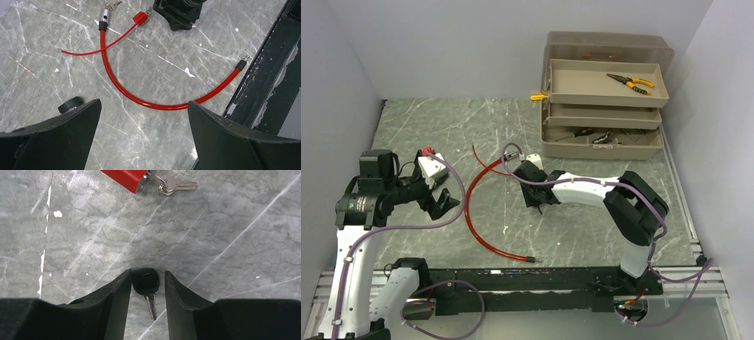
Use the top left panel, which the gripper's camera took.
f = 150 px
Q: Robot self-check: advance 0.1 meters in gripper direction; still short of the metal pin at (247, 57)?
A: Yes.
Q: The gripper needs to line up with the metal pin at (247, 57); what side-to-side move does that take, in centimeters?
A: 24.9 to the right
